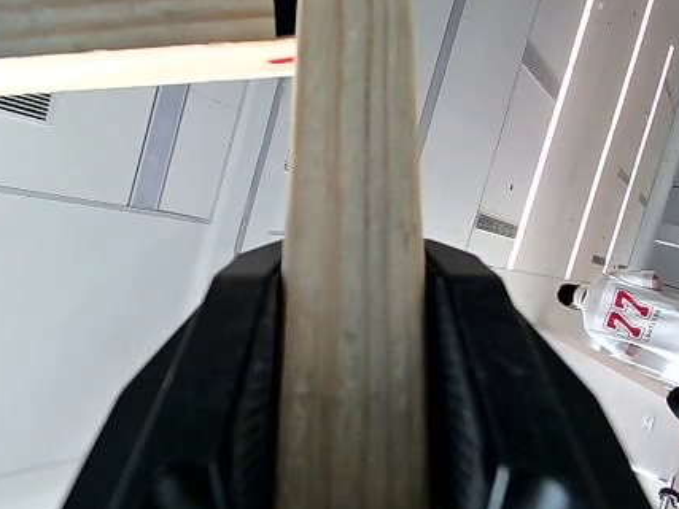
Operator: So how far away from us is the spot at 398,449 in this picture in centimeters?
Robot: 6.6cm.
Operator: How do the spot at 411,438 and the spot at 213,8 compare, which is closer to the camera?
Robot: The spot at 411,438.
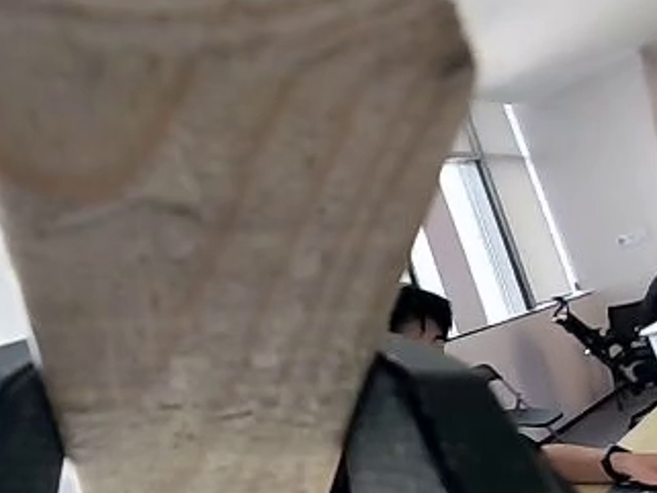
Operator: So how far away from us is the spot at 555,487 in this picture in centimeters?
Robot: 6.6cm.
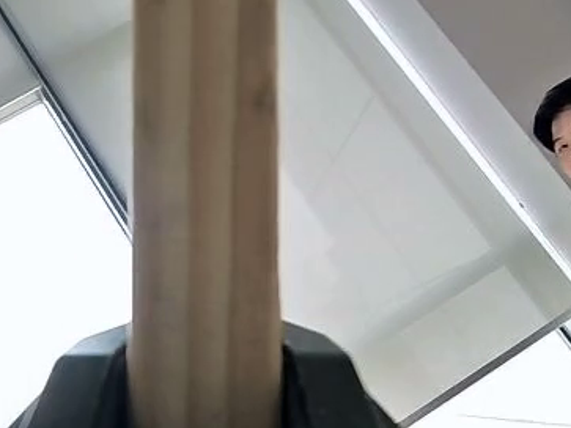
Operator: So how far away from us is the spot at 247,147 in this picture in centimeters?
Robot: 8.0cm.
